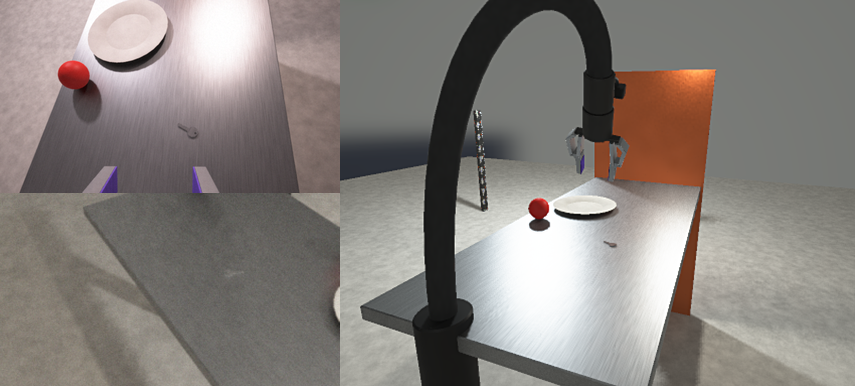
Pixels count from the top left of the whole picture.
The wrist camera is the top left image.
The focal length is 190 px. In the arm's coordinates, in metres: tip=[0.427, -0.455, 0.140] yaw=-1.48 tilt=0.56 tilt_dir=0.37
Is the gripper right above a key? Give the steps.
Key: pixel (189, 130)
Spot straight below the gripper: (181, 183)
Error right in the image ≈ 0.020 m
Error up in the image ≈ 0.095 m
Image right, in the arm's axes = (cos(yaw), sin(yaw)) = (cos(-1.48), sin(-1.48)) = (0.091, -0.996)
Image up, in the arm's axes = (-sin(yaw), cos(yaw)) = (0.996, 0.091)
Move = error right × image right + error up × image up = 0.020 × (0.091, -0.996) + 0.095 × (0.996, 0.091) = (0.096, -0.011) m
Goal = tip + move = (0.427, -0.455) + (0.096, -0.011) = (0.523, -0.466) m
Length of the move = √(0.096² + (-0.011)²) = 0.097 m
Lined up (within 0.02 m)? 0.097 ≥ 0.02, so no
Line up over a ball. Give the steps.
Ball: pixel (73, 74)
Spot straight below the gripper: (181, 183)
Error right in the image ≈ -0.226 m
Error up in the image ≈ 0.213 m
Image right, in the arm's axes = (cos(yaw), sin(yaw)) = (cos(-1.48), sin(-1.48)) = (0.091, -0.996)
Image up, in the arm's axes = (-sin(yaw), cos(yaw)) = (0.996, 0.091)
Move = error right × image right + error up × image up = -0.226 × (0.091, -0.996) + 0.213 × (0.996, 0.091) = (0.192, 0.244) m
Goal = tip + move = (0.427, -0.455) + (0.192, 0.244) = (0.619, -0.211) m
Length of the move = √(0.192² + 0.244²) = 0.310 m
Lined up before the move (within 0.02 m)? 0.310 ≥ 0.02, so no
